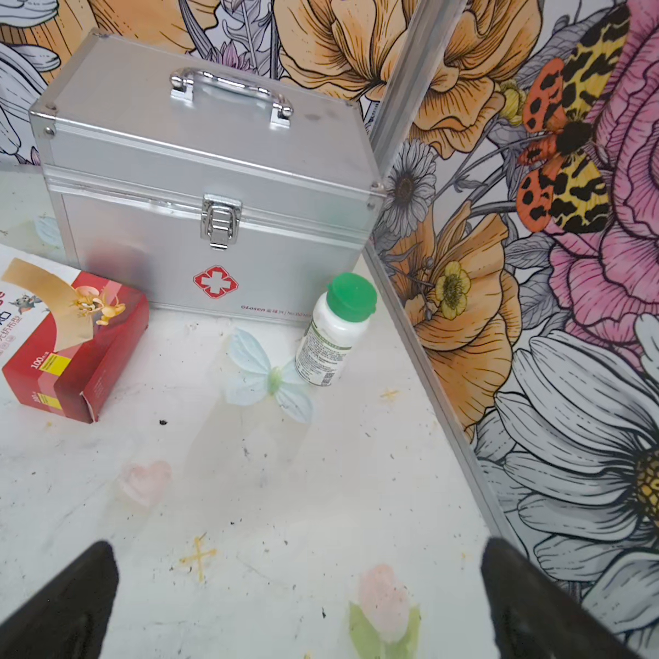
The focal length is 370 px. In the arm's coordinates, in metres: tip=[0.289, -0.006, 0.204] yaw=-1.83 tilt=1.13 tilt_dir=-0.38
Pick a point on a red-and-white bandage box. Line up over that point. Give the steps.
Red-and-white bandage box: pixel (30, 330)
Spot straight below the gripper: (227, 609)
Gap right in the picture ≈ -0.170 m
Gap up in the picture ≈ 0.156 m
Picture right, in the arm's axes = (cos(yaw), sin(yaw)) = (cos(-1.83), sin(-1.83)) = (-0.256, -0.967)
Picture up, in the arm's axes = (-sin(yaw), cos(yaw)) = (0.967, -0.256)
Move = gap right * picture right + gap up * picture up = -0.170 * (-0.256, -0.967) + 0.156 * (0.967, -0.256) = (0.194, 0.124) m
New position = tip + move = (0.289, -0.006) + (0.194, 0.124) = (0.483, 0.118) m
Length of the move = sqrt(0.194^2 + 0.124^2) = 0.230 m
Lined up before moving (within 0.02 m)? 0.230 >= 0.02, so no
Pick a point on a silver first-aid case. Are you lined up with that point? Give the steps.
Silver first-aid case: pixel (210, 170)
Spot straight below the gripper: (227, 609)
Gap right in the picture ≈ -0.056 m
Gap up in the picture ≈ 0.238 m
Picture right, in the arm's axes = (cos(yaw), sin(yaw)) = (cos(-1.83), sin(-1.83)) = (-0.256, -0.967)
Picture up, in the arm's axes = (-sin(yaw), cos(yaw)) = (0.967, -0.256)
Move = gap right * picture right + gap up * picture up = -0.056 * (-0.256, -0.967) + 0.238 * (0.967, -0.256) = (0.244, -0.007) m
New position = tip + move = (0.289, -0.006) + (0.244, -0.007) = (0.533, -0.013) m
Length of the move = sqrt(0.244^2 + (-0.007)^2) = 0.244 m
Lined up (within 0.02 m)? 0.244 >= 0.02, so no
